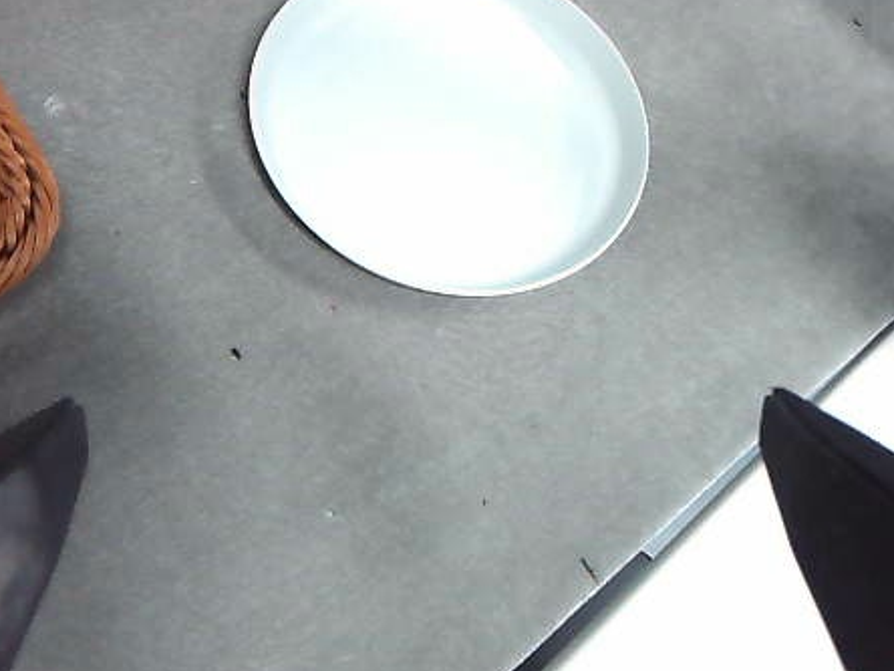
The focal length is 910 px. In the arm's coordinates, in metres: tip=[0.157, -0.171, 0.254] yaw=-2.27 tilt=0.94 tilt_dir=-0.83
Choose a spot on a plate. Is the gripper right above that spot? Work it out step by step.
Plate: at (450, 129)
Going straight down, the gripper lands at: (314, 650)
Error right in the picture ≈ 0.048 m
Error up in the picture ≈ 0.218 m
Picture right, in the arm's axes = (cos(yaw), sin(yaw)) = (cos(-2.27), sin(-2.27)) = (-0.644, -0.765)
Picture up, in the arm's axes = (-sin(yaw), cos(yaw)) = (0.765, -0.644)
Move = error right × picture right + error up × picture up = 0.048 × (-0.644, -0.765) + 0.218 × (0.765, -0.644) = (0.136, -0.177) m
New position = tip + move = (0.157, -0.171) + (0.136, -0.177) = (0.293, -0.348) m
Length of the move = √(0.136² + (-0.177)²) = 0.223 m
Lined up (within 0.02 m)? 0.223 ≥ 0.02, so no
